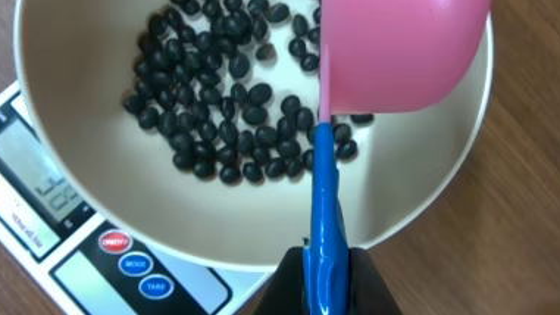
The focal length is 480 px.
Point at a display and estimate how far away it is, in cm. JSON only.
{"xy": [15, 146], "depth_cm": 22.2}
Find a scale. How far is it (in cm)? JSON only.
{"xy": [149, 302], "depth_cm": 22.0}
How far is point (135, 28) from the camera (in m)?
0.215
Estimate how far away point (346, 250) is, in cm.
7.8
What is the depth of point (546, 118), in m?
0.293
